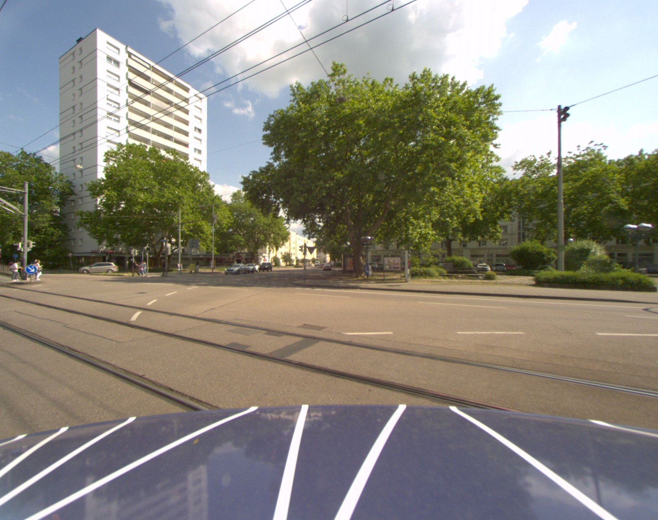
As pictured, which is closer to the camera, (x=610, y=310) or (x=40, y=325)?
(x=40, y=325)

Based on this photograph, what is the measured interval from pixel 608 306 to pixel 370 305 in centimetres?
1037

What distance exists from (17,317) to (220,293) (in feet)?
25.3

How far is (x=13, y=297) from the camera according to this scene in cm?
1191

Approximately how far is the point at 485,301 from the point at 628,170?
138 feet

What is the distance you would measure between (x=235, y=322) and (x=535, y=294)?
16508 mm

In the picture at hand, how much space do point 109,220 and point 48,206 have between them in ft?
64.6

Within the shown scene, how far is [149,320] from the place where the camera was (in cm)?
775

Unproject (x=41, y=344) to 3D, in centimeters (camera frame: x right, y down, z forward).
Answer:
(-580, 171, 530)

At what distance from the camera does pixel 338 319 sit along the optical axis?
28.4ft

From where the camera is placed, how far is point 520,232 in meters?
65.0

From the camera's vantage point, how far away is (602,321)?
9.46 m

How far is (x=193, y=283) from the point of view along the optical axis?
2036cm

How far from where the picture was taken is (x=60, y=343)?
544 cm

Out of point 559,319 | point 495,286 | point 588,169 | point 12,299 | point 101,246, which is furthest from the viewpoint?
point 101,246

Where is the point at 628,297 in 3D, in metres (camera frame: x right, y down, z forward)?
(14.92, 1.88, 15.86)

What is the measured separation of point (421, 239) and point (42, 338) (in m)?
34.9

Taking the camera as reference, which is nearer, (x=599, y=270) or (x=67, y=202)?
(x=599, y=270)

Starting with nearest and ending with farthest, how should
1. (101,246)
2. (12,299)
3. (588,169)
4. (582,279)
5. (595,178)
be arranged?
(12,299), (582,279), (595,178), (588,169), (101,246)

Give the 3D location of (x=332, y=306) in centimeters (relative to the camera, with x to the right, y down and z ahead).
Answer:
(6, 188, 1170)

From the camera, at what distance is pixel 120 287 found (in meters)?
16.7

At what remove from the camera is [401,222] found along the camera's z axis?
37.2 m

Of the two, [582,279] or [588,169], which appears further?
[588,169]
